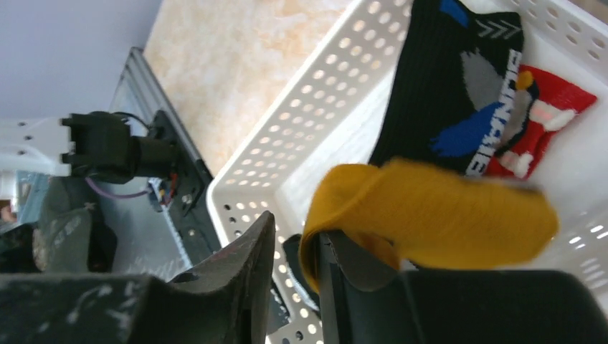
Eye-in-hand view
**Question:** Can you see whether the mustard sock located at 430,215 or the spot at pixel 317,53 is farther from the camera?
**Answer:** spot at pixel 317,53

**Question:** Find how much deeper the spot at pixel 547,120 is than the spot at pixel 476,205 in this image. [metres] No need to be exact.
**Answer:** 0.06

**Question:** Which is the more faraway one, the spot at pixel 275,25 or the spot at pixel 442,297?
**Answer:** spot at pixel 275,25

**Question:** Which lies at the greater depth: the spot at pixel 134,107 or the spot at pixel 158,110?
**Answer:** spot at pixel 134,107

